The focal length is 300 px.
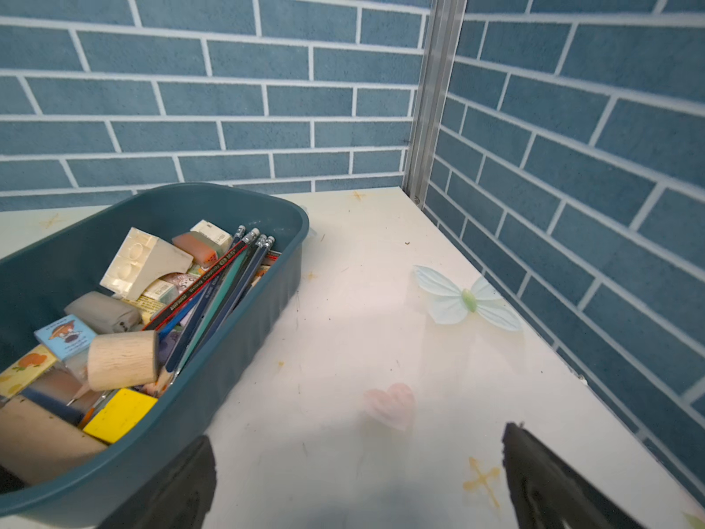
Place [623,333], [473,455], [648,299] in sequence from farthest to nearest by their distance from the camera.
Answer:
[623,333] → [648,299] → [473,455]

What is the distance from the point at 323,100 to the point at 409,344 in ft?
1.051

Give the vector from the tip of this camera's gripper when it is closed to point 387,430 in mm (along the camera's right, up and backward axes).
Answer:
(22, -49, -100)

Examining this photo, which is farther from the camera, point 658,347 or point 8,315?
point 658,347

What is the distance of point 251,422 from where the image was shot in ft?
0.624

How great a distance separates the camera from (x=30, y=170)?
1.216 feet

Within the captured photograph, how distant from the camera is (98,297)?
219 mm

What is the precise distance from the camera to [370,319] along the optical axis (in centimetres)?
26.9

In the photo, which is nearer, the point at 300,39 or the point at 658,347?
the point at 658,347

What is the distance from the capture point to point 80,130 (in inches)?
14.22

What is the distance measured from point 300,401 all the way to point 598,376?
0.280 metres

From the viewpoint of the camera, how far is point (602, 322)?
0.269 meters

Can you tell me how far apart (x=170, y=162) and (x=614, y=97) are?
18.97 inches

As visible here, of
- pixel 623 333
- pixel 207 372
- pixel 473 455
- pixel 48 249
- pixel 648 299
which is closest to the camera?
pixel 207 372

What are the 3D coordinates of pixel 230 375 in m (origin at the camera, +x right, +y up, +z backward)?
(-0.080, -0.068, -0.193)

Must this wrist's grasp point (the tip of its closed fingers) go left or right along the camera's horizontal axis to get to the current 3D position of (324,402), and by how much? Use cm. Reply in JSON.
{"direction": "left", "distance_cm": 2.1}

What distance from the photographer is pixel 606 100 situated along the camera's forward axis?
0.247 metres

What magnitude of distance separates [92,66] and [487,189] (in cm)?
48.0

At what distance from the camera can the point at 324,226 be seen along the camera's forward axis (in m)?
0.397

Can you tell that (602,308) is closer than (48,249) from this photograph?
No

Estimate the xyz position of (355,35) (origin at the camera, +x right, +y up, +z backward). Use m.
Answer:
(0.003, 0.262, -0.372)

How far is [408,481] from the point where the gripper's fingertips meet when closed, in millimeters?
108

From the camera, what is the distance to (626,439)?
7.99 inches

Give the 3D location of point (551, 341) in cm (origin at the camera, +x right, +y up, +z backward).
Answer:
(21.9, -8.0, -32.5)

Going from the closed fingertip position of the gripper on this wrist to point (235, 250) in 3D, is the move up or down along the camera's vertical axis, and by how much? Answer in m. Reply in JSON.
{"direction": "up", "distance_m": 0.064}

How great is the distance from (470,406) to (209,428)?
0.178 meters

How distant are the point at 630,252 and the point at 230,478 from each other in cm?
32.9
